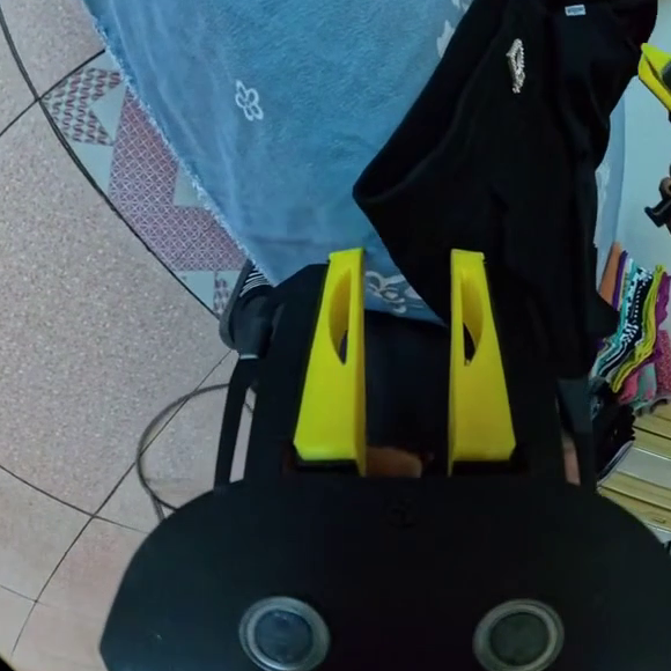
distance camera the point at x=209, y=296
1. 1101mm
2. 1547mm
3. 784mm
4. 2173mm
1
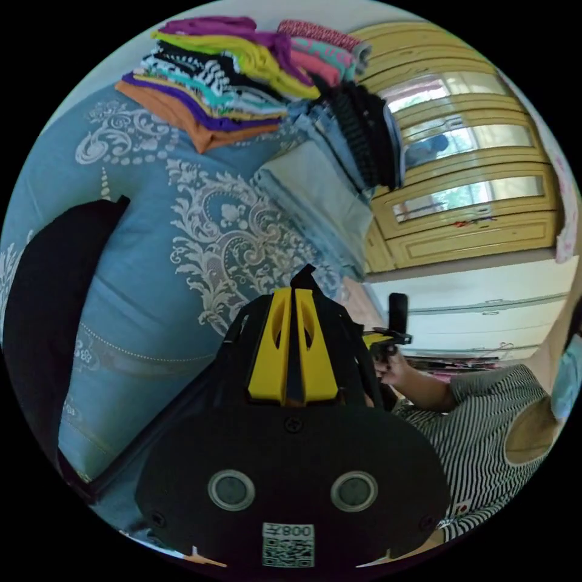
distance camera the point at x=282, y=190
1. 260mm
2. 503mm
2
